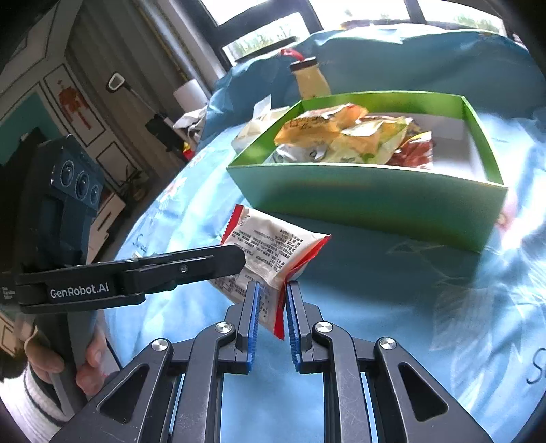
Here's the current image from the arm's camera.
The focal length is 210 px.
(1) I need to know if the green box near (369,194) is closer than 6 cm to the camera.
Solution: No.
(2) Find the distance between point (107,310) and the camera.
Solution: 27.2 cm.
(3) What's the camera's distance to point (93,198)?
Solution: 12.8 cm.
